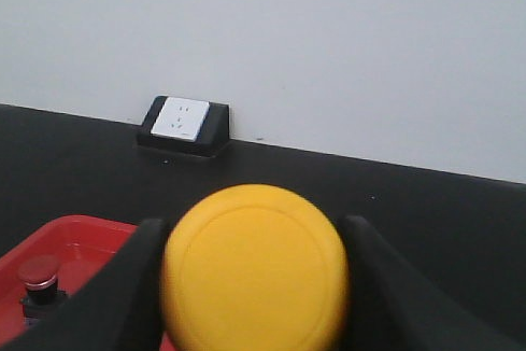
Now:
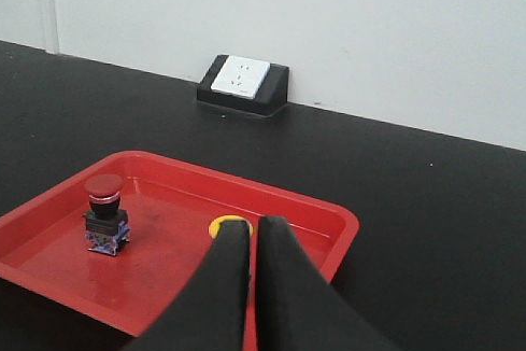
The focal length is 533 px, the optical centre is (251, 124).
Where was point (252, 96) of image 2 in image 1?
[193, 138]
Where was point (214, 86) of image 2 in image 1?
[154, 130]
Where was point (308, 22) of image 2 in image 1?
[243, 60]
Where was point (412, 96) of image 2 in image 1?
[350, 127]
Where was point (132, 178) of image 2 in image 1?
[72, 244]
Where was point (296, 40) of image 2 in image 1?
[233, 78]
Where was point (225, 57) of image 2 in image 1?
[164, 99]
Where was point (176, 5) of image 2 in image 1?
[110, 49]
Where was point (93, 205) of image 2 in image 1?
[29, 291]
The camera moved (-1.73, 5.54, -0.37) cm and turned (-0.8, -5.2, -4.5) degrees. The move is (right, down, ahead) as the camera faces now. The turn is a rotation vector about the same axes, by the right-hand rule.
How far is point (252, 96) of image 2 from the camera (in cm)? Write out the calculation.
Match in image 1: (193, 138)
Lens distortion: small
Corrected for the turn = (193, 138) rotated by (0.8, 5.2, 4.5) degrees = (241, 128)
Parallax in y = 128 - 96 = 32 px
Pixels from centre = 128 - 124 = 4 px
Depth = (focal length · move down - pixels from centre · move ahead) / parallax = (533 · 5.54 - 4 · (-0.37)) / 32 = (2952.82 - (-1.48)) / 32 = 2954.3 / 32 = 92.3 cm
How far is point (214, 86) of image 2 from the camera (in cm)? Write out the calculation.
Match in image 1: (154, 130)
Lens distortion: small
Corrected for the turn = (154, 130) rotated by (0.8, 5.2, 4.5) degrees = (203, 117)
Parallax in y = 117 - 86 = 31 px
Pixels from centre = 117 - 124 = -7 px
Depth = (focal length · move down - pixels from centre · move ahead) / parallax = (533 · 5.54 - (-7) · (-0.37)) / 31 = (2952.82 - 2.59) / 31 = 2950.23 / 31 = 95.2 cm
